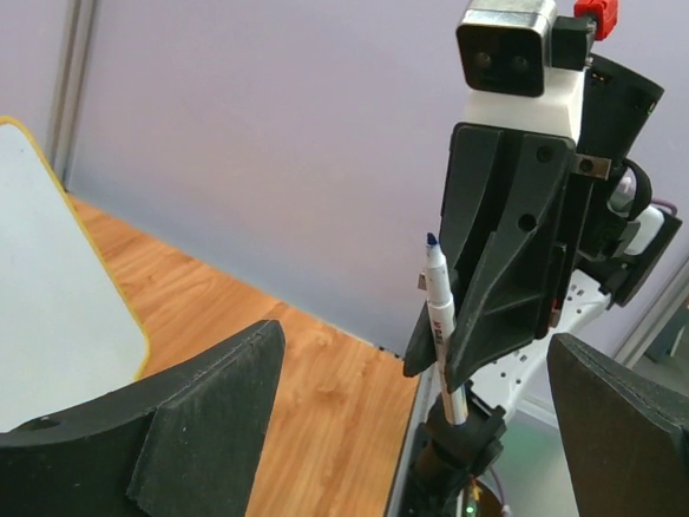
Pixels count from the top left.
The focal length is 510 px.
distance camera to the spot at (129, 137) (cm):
92.0
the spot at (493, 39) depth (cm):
22.2
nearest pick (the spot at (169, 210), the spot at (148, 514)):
spot at (148, 514)
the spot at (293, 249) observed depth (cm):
91.0
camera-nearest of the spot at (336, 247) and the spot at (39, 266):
spot at (39, 266)
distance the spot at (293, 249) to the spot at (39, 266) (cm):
46.6
